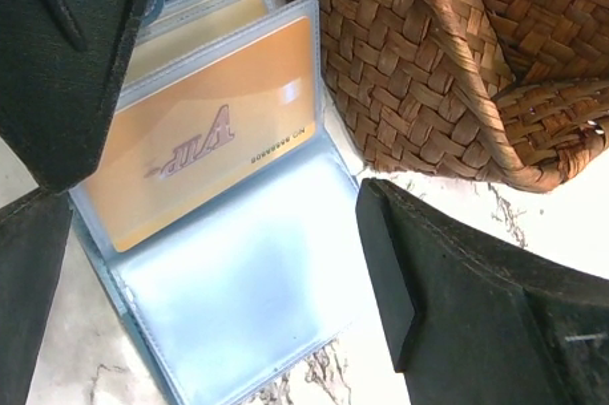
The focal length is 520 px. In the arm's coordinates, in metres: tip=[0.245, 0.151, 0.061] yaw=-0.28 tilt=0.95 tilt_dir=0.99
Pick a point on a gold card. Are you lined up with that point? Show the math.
Gold card: at (184, 142)
Spot straight below the gripper: (193, 187)
Error right in the image ≈ -0.006 m
Error up in the image ≈ 0.015 m
Image right, in the arm's axes = (cos(yaw), sin(yaw)) = (cos(-0.28), sin(-0.28)) = (0.961, -0.276)
Image up, in the arm's axes = (-sin(yaw), cos(yaw)) = (0.276, 0.961)
Move = error right × image right + error up × image up = -0.006 × (0.961, -0.276) + 0.015 × (0.276, 0.961) = (-0.002, 0.016) m
Target = tip + move = (0.245, 0.151) + (-0.002, 0.016) = (0.243, 0.167) m
Length of the move = √((-0.002)² + 0.016²) = 0.016 m
Lined up (within 0.02 m)? 0.016 < 0.02, so yes
